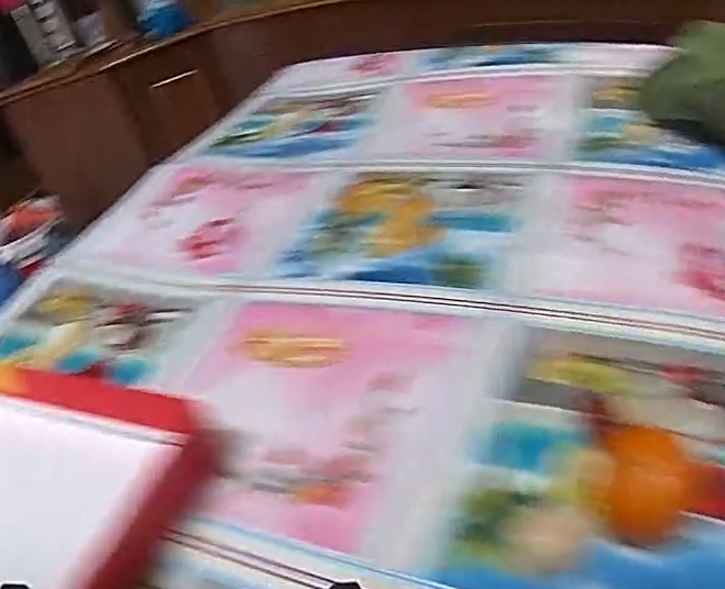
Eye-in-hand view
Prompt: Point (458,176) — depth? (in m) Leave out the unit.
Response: 0.406

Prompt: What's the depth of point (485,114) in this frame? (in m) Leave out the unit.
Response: 0.474

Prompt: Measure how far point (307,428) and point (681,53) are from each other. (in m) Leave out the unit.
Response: 0.335

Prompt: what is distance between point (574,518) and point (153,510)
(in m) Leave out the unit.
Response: 0.138

